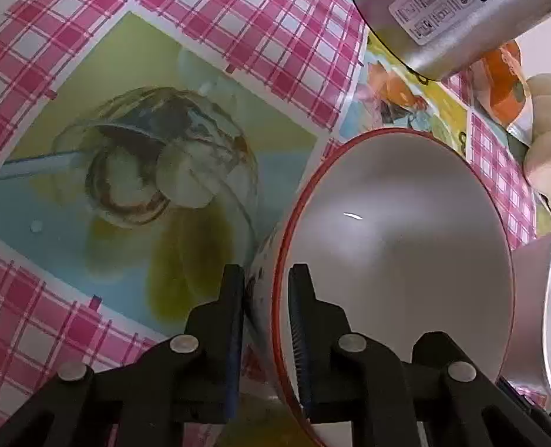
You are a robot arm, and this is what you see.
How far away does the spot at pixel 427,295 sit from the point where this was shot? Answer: approximately 0.156m
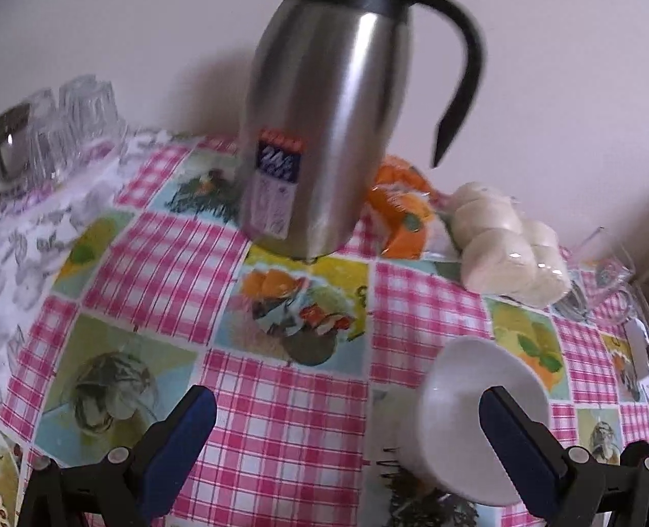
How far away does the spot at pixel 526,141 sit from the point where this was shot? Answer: approximately 0.357m
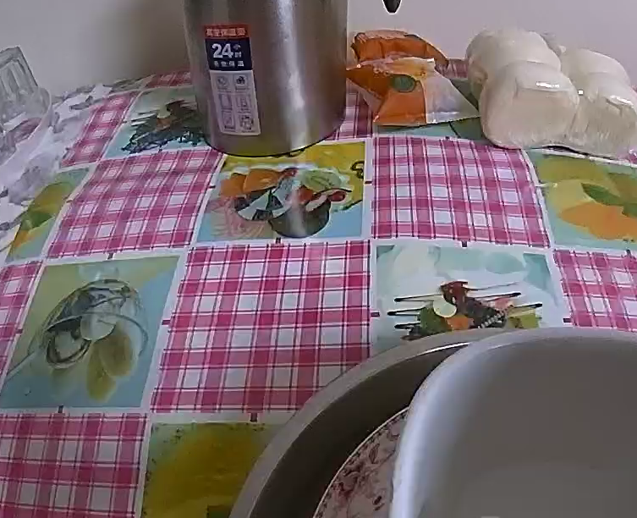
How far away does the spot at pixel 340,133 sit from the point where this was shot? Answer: approximately 0.433m
